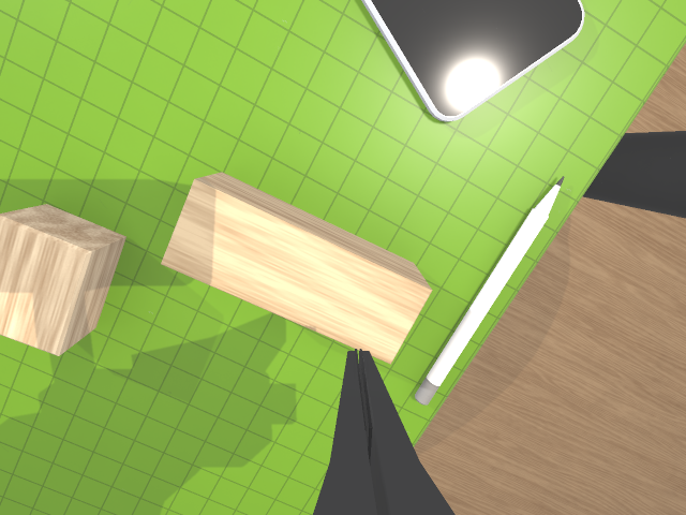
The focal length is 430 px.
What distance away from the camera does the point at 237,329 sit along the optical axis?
0.756 feet

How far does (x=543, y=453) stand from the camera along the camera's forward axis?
3.588 ft

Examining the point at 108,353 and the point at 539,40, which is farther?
the point at 108,353

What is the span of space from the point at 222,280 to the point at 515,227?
146 mm

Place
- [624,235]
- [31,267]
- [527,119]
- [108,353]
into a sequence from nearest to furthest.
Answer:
[31,267]
[527,119]
[108,353]
[624,235]

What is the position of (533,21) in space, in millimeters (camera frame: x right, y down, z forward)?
(83, -103, 188)

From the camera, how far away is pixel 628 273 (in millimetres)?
975

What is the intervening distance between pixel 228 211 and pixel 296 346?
9.4 cm

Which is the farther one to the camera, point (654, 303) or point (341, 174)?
point (654, 303)

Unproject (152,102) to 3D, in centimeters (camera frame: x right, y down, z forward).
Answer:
(-8.9, -7.2, 20.0)

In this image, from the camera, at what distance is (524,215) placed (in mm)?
218

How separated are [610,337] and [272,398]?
3.381ft

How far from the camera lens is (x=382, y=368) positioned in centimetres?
23.8

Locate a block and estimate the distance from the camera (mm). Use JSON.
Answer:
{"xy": [296, 265], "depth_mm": 176}

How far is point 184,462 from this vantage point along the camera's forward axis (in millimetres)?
251

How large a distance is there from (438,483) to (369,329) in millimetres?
1103

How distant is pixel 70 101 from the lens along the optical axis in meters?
0.200

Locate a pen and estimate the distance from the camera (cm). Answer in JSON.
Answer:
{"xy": [487, 295], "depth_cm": 22.0}

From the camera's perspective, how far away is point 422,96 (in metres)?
0.196
